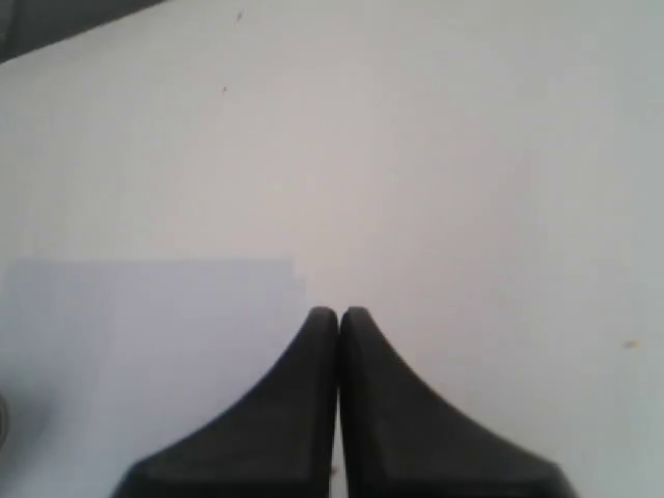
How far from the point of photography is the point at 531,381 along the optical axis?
21.5 cm

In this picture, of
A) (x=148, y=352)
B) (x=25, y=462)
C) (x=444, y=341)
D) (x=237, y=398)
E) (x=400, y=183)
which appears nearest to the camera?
(x=444, y=341)

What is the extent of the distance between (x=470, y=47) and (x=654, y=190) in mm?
105

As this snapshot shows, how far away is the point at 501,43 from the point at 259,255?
168 millimetres

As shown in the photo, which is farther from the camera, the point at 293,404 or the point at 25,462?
the point at 25,462

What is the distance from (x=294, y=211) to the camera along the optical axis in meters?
0.290

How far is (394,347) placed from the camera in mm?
247

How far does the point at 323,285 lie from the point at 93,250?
0.197 m

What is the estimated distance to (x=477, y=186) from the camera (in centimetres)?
23.8

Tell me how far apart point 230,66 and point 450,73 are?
15.1 cm

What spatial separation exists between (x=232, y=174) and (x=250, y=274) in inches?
2.56

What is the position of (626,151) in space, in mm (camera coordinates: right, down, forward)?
(120, -31, 209)

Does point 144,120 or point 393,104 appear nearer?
point 393,104

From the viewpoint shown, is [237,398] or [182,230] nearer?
[237,398]

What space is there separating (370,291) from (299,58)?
0.478ft

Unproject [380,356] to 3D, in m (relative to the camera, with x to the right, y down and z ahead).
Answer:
(0.009, 0.023, 0.091)

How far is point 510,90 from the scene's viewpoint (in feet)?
0.775

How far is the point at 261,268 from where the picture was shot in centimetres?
29.5

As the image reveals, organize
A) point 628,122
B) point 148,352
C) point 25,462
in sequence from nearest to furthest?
point 628,122
point 148,352
point 25,462

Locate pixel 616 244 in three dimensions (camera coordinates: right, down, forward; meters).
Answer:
(0.115, 0.006, 0.207)

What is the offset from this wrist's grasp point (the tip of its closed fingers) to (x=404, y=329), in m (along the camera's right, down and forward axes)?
(0.034, 0.015, 0.126)

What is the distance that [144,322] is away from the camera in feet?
1.097

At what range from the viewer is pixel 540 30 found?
23.3 cm

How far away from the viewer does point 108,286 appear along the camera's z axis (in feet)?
1.176

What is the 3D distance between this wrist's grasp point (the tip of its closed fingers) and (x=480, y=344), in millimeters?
127

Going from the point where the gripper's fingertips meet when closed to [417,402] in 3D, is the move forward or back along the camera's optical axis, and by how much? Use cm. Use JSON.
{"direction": "back", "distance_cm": 4.5}

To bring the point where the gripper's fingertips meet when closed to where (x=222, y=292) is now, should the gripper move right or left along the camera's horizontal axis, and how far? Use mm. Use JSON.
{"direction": "left", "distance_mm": 66}
